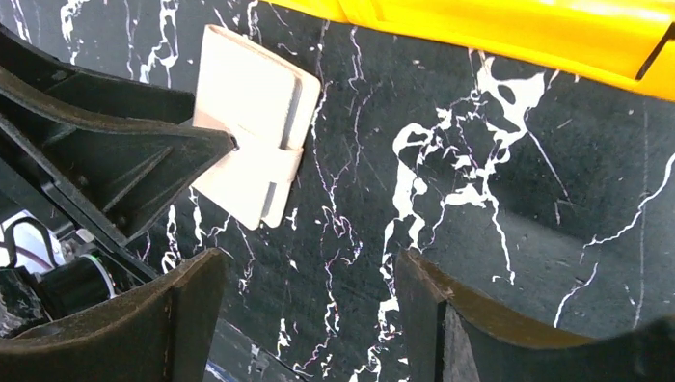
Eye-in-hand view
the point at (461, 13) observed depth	5.5 in
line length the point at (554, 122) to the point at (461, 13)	2.5 in
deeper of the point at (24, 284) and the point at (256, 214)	the point at (24, 284)
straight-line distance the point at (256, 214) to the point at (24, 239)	15.9 in
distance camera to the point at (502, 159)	7.3 in
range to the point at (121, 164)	8.1 in
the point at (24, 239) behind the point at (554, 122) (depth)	12.8 in
